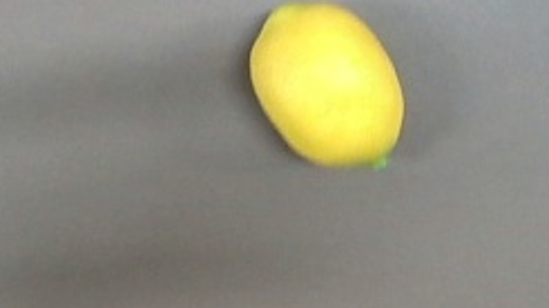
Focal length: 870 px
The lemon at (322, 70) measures 7 centimetres across.
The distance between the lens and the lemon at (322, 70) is 40 centimetres.
